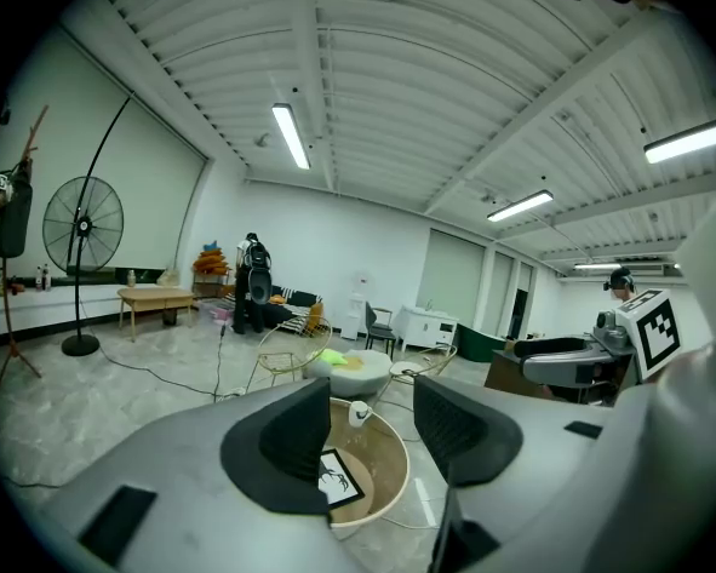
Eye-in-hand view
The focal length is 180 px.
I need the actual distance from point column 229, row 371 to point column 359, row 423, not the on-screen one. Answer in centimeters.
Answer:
141.1 cm
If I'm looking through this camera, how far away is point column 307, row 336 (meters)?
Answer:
2.862 m
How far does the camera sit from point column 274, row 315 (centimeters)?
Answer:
274.6 cm
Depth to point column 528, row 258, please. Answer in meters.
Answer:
3.666 m
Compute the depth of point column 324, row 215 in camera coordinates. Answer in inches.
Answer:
132.7 in
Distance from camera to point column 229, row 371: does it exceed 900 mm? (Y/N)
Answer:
Y
